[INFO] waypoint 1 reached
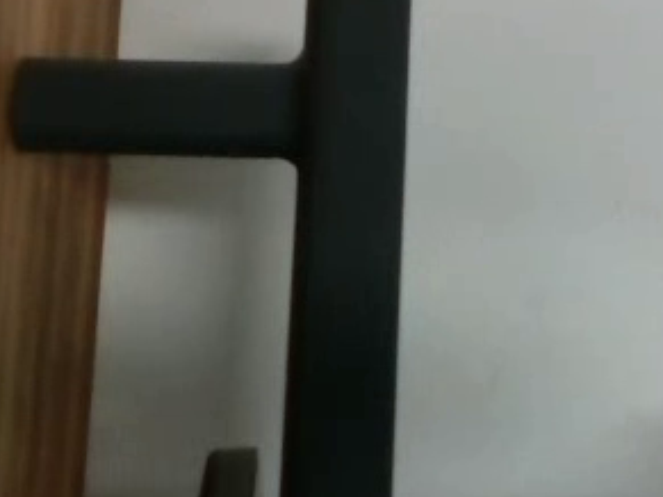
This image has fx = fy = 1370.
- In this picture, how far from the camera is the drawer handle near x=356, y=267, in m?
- 0.174 meters
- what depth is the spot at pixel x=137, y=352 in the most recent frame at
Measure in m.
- 0.239 meters
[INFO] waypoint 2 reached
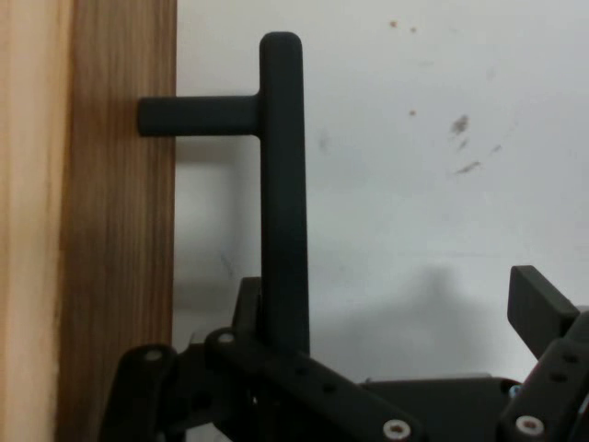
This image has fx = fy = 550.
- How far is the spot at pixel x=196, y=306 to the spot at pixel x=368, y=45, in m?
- 0.138 meters
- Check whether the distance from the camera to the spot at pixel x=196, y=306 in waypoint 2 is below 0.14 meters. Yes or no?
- no
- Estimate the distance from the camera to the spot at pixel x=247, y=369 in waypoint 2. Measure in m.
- 0.120 meters
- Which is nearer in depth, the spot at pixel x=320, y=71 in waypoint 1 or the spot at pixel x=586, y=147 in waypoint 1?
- the spot at pixel x=320, y=71 in waypoint 1
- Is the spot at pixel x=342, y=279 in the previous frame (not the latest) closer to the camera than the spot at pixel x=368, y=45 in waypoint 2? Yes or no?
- yes
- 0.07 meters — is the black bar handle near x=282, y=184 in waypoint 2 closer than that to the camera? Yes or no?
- no
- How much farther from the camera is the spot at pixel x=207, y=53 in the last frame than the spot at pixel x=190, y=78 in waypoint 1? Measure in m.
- 0.067 meters
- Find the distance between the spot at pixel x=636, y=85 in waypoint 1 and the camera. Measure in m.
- 0.243 meters
